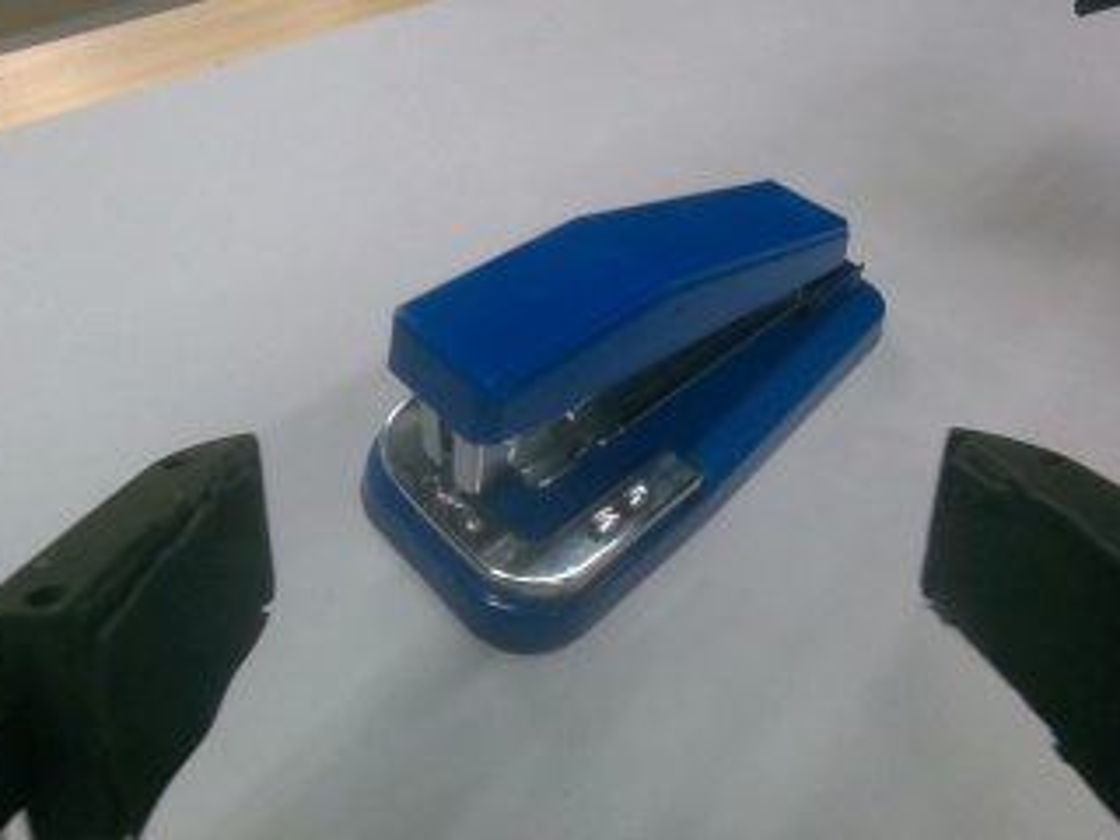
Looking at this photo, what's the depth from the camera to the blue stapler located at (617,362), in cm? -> 12.5
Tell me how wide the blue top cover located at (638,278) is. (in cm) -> 2.7
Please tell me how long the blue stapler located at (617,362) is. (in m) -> 0.113
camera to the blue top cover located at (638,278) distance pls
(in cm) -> 12.4
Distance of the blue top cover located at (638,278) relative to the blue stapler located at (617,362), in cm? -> 1.4
